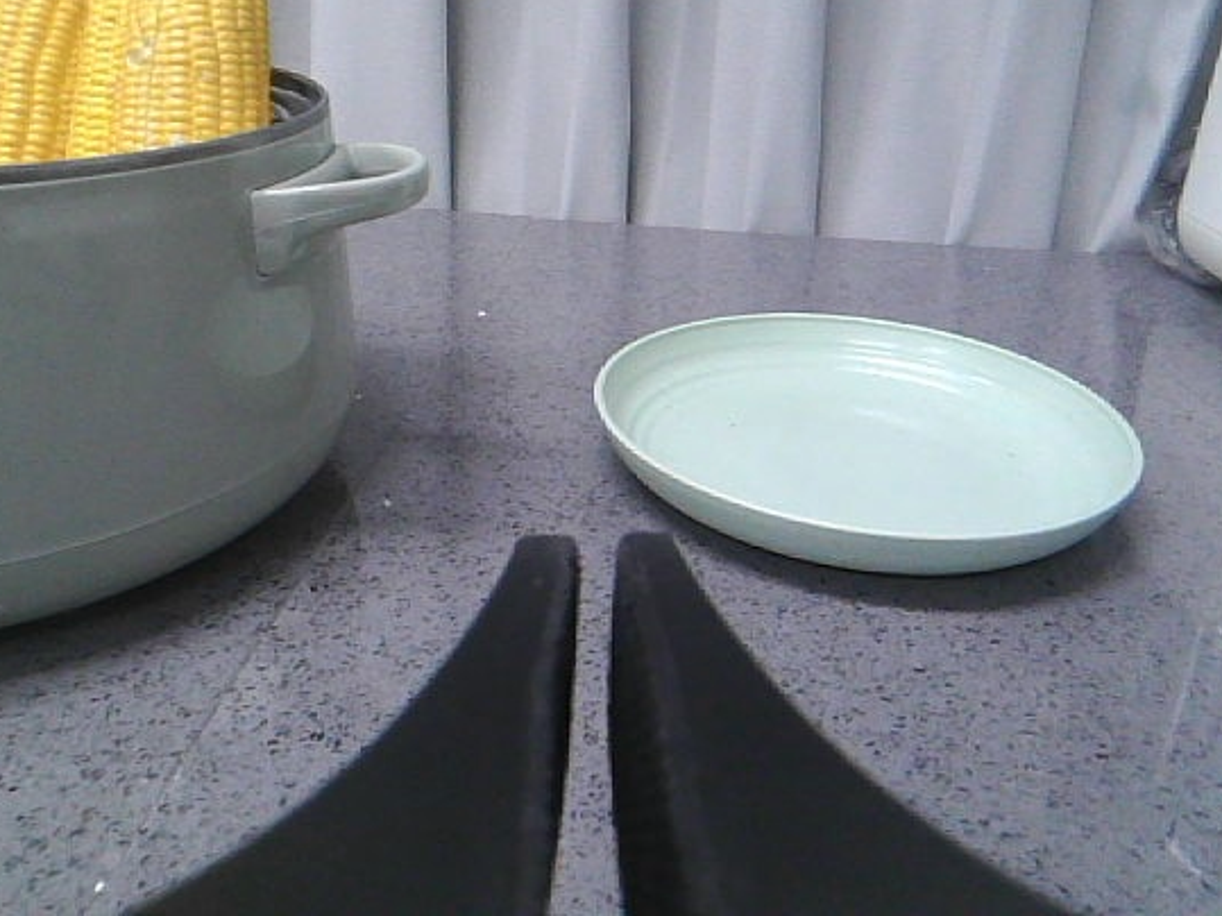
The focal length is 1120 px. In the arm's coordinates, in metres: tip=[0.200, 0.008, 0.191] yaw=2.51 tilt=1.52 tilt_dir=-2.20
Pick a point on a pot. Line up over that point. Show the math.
Pot: at (80, 372)
Where the gripper would land: below the image
Offset right in the image: about -0.128 m
Offset up in the image: about 0.159 m
Image right, in the arm's axes = (cos(yaw), sin(yaw)) = (cos(2.51), sin(2.51)) = (-0.807, 0.590)
Image up, in the arm's axes = (-sin(yaw), cos(yaw)) = (-0.590, -0.807)
Move = offset right * image right + offset up * image up = -0.128 * (-0.807, 0.590) + 0.159 * (-0.590, -0.807) = (0.009, -0.204) m
New position = tip + move = (0.200, 0.008) + (0.009, -0.204) = (0.209, -0.196) m
Distance to move = sqrt(0.009^2 + (-0.204)^2) = 0.204 m
Lined up already (within 0.02 m)? 0.204 >= 0.02, so no
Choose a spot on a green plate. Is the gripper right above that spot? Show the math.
Green plate: at (873, 438)
Where the gripper would land: below the image
Offset right in the image: about 0.115 m
Offset up in the image: about 0.293 m
Image right, in the arm's axes = (cos(yaw), sin(yaw)) = (cos(2.51), sin(2.51)) = (-0.807, 0.590)
Image up, in the arm's axes = (-sin(yaw), cos(yaw)) = (-0.590, -0.807)
Move = offset right * image right + offset up * image up = 0.115 * (-0.807, 0.590) + 0.293 * (-0.590, -0.807) = (-0.266, -0.169) m
New position = tip + move = (0.200, 0.008) + (-0.266, -0.169) = (-0.066, -0.161) m
Distance to move = sqrt((-0.266)^2 + (-0.169)^2) = 0.315 m
Lined up (within 0.02 m)? 0.315 >= 0.02, so no
